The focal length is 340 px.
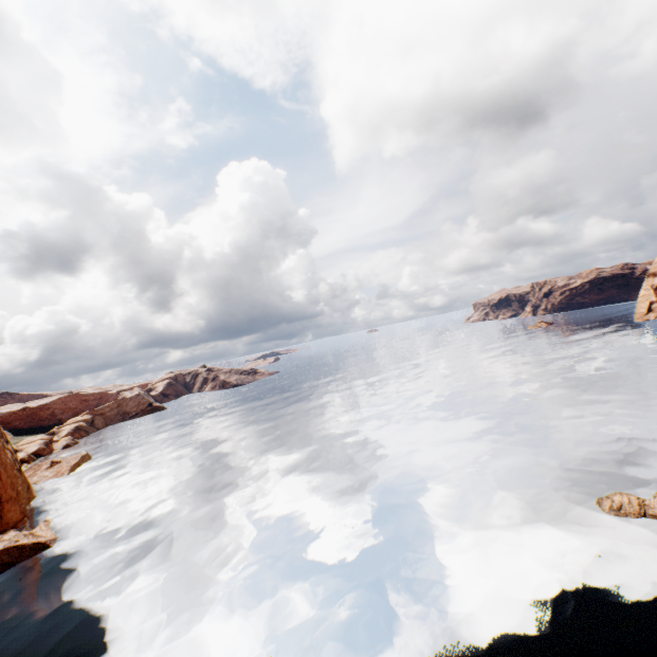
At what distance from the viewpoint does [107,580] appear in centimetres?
2511

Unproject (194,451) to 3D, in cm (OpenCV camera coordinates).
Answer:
(-2176, 2013, 5466)

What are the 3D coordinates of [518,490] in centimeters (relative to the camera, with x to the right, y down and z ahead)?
(1423, 1222, 2518)

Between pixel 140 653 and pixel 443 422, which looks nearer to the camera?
pixel 140 653

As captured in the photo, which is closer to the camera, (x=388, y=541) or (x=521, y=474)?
(x=388, y=541)

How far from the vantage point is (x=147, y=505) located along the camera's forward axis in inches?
1464

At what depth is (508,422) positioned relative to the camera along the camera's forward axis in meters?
38.4

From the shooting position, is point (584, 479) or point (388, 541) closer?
point (388, 541)

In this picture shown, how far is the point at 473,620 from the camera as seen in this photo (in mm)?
15790

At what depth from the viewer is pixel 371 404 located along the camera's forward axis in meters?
59.6

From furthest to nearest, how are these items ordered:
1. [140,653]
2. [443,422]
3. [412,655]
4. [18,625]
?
[443,422] > [18,625] > [140,653] > [412,655]

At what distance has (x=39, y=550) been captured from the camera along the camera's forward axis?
31.6m

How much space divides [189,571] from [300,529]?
8.23 meters

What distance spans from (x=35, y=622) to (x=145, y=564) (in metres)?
6.56

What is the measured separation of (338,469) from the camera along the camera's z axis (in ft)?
117

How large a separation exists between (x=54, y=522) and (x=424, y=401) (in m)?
50.3

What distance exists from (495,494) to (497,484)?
1.57m

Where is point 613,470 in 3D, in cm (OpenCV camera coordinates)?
(2123, 1070, 2514)

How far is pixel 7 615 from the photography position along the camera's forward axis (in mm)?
23545

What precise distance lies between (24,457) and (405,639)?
88.7 m

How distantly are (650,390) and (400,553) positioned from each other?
37407 mm

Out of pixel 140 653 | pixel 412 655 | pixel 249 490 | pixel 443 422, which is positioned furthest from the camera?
pixel 443 422

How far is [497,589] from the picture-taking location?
675 inches
